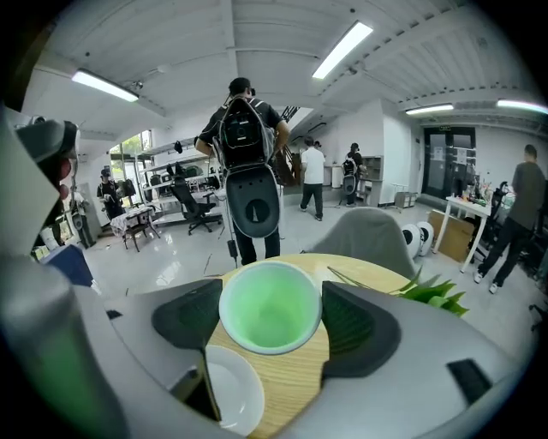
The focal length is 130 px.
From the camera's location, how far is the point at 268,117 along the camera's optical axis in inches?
30.88

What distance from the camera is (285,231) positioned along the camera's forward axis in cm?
214.0

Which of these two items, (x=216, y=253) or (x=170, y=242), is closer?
(x=216, y=253)

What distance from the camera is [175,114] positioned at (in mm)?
2431

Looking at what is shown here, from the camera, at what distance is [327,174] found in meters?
4.618

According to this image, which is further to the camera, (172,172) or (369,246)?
(172,172)

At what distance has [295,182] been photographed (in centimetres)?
555.9

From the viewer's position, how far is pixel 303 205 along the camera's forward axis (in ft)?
9.672

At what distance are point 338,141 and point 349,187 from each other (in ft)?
7.461

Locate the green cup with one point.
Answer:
[271,303]

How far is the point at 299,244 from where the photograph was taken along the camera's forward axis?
1733 millimetres

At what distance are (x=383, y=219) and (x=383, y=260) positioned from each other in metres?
0.181

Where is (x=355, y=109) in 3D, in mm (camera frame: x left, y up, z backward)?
(-2489, 3216, -2740)

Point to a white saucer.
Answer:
(234, 397)

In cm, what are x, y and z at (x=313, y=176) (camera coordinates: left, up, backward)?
(-82.2, 81.5, -238.4)

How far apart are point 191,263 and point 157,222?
214.3cm

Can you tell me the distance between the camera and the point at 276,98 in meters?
2.600

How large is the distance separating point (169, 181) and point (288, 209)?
292.3 centimetres
